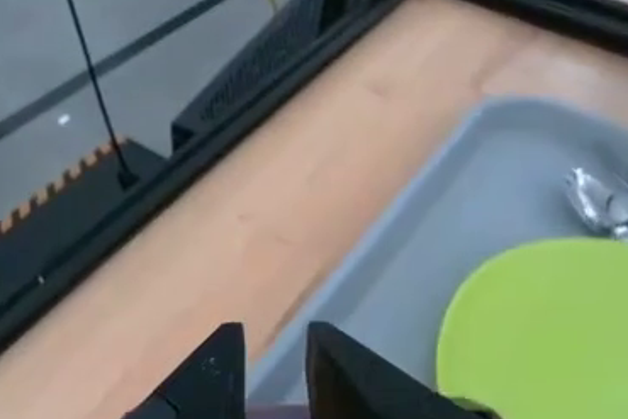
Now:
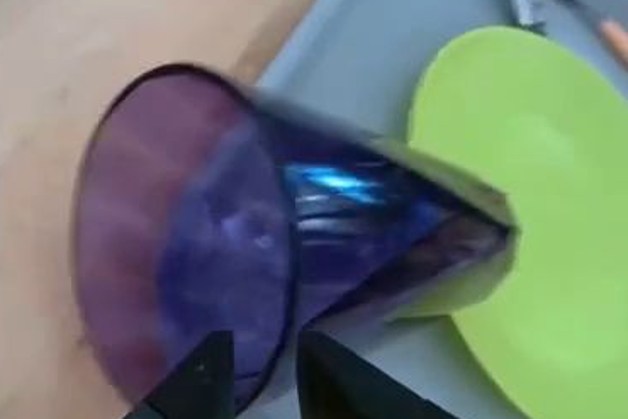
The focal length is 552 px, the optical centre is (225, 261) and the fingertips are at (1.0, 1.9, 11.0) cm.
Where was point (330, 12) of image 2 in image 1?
[366, 249]
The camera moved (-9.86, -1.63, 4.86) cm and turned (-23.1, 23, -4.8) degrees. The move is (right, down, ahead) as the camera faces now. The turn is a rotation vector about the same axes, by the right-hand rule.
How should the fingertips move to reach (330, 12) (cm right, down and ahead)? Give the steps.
In image 1: (366, 249)
Lens distortion: small
Corrected for the turn = (366, 249) rotated by (23.1, -23, 4.8) degrees = (151, 15)
Parallax in x = 151 - 330 = -179 px
Pixels from centre = 151 - 225 = -74 px
Depth = (focal length × move right - pixels from centre × move ahead) / parallax = (552 × (-9.86) - (-74) × 4.86) / (-179) = (-5442.72 - (-359.64)) / (-179) = -5083.08 / (-179) = 28.4 cm
Right of the camera = (x - centre x) × depth / focal length = (330 - 225) × 28.4 / 552 = 5.4 cm
Down from the camera = (y - centre y) × depth / focal length = (12 - 261) × 28.4 / 552 = -12.8 cm
From the fingertips = (right, down, depth) - fingertips = (5.4, -12.8, 28.4) - (1.0, 1.9, 11.0) = (4.4, -14.7, 17.4) cm
Between the fingers? no
